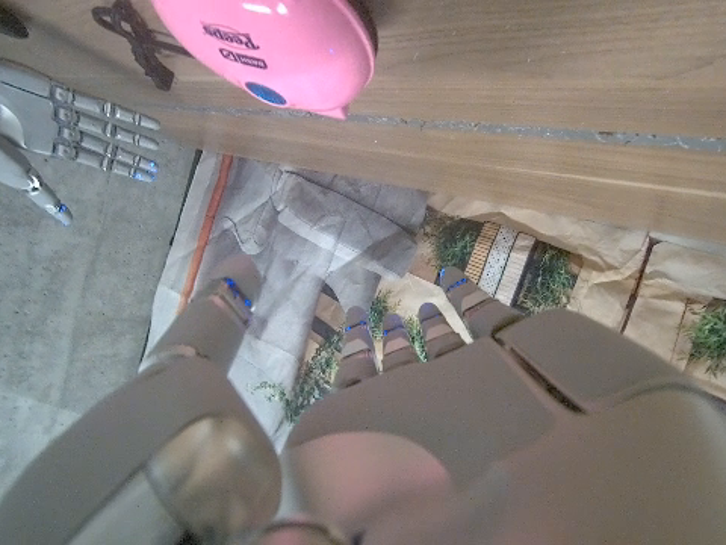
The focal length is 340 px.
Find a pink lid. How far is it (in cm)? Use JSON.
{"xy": [291, 47], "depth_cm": 15.8}
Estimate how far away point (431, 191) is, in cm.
64.0
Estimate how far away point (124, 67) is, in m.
0.491
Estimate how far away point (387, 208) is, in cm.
69.2
